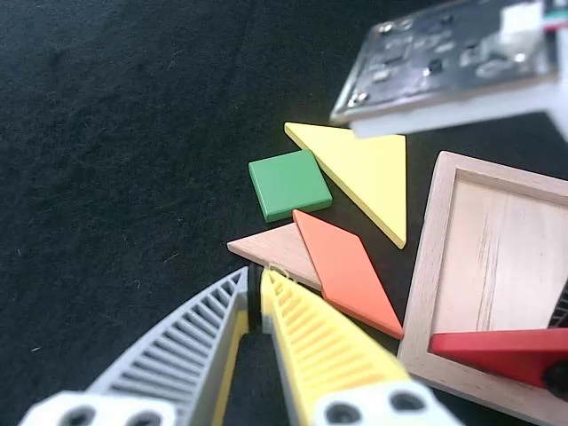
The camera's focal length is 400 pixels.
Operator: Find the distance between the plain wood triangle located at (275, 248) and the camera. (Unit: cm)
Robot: 18.5 cm
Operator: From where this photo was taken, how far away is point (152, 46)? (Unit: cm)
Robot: 27.3 cm
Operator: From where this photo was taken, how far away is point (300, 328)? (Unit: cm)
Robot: 10.3 cm
